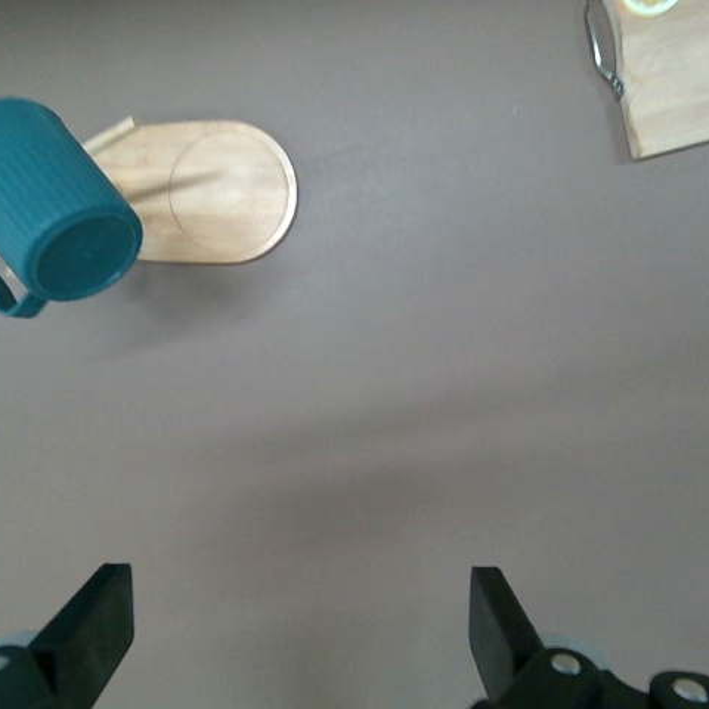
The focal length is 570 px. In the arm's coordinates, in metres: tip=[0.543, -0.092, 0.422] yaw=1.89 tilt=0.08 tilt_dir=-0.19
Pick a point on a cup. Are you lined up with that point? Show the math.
Cup: pixel (39, 201)
Where the gripper would land: (346, 355)
Offset right in the picture ≈ -0.158 m
Offset up in the picture ≈ 0.127 m
Picture right, in the arm's axes = (cos(yaw), sin(yaw)) = (cos(1.89), sin(1.89)) = (-0.314, 0.949)
Picture up, in the arm's axes = (-sin(yaw), cos(yaw)) = (-0.949, -0.314)
Move = offset right × picture right + offset up × picture up = -0.158 × (-0.314, 0.949) + 0.127 × (-0.949, -0.314) = (-0.071, -0.190) m
New position = tip + move = (0.543, -0.092) + (-0.071, -0.190) = (0.472, -0.282) m
Length of the move = √((-0.071)² + (-0.190)²) = 0.203 m
Lined up (within 0.02 m)? 0.203 ≥ 0.02, so no
